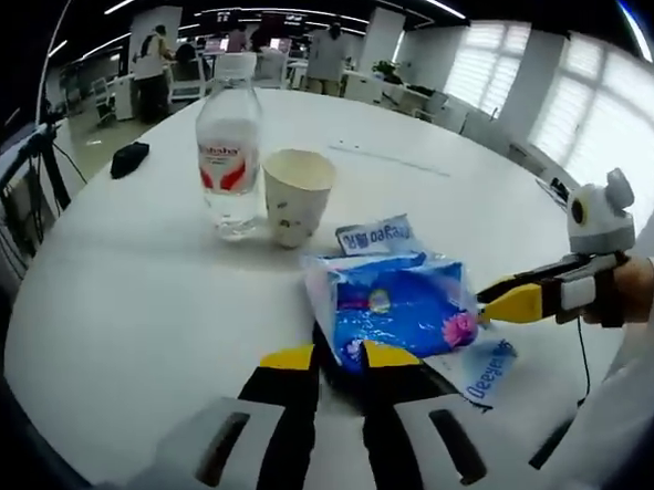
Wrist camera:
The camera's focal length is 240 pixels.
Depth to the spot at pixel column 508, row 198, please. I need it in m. approx. 0.510 metres
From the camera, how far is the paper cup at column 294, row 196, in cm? approx. 18.4 centimetres
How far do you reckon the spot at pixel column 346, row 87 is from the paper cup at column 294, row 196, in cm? approx. 312.7 centimetres
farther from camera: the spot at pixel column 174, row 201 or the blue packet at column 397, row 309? the spot at pixel column 174, row 201
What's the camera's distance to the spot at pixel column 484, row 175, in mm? approx. 576 millimetres
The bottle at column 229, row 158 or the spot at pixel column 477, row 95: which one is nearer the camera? the bottle at column 229, row 158
